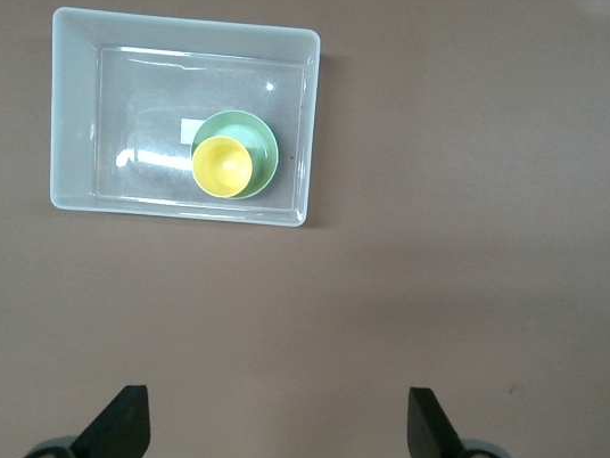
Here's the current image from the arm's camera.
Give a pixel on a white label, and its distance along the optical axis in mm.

[190, 130], 646mm

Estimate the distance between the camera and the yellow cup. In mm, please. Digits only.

589

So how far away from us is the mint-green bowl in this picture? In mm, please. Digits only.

636

